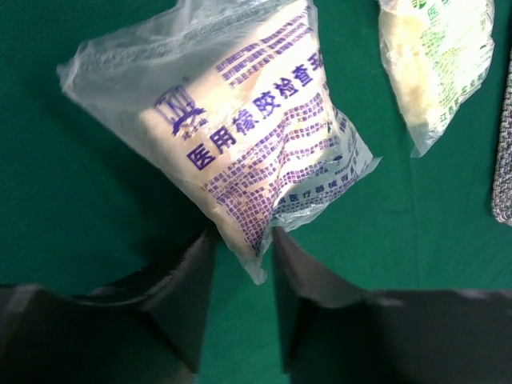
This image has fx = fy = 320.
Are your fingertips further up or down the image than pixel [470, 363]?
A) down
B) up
B
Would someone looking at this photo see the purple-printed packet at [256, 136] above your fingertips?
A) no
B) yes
B
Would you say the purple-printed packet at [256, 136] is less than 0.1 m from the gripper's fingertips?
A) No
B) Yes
B
